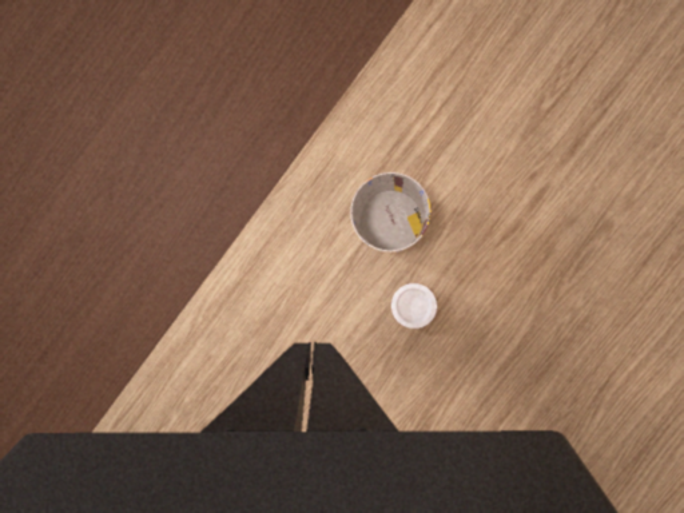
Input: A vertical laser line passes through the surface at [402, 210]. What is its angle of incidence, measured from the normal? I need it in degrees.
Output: 0
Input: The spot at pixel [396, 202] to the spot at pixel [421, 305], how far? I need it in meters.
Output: 0.122
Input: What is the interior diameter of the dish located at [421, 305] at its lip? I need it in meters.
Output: 0.040
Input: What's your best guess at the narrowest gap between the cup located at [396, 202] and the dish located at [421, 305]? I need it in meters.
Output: 0.039
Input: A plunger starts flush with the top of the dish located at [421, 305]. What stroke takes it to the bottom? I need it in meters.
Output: 0.009
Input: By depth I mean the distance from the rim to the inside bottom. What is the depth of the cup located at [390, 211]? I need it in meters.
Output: 0.069
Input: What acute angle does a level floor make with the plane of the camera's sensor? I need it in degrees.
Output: 8
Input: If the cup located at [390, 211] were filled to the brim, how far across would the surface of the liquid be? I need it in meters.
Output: 0.076
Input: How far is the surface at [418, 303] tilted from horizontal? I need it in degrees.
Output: 1
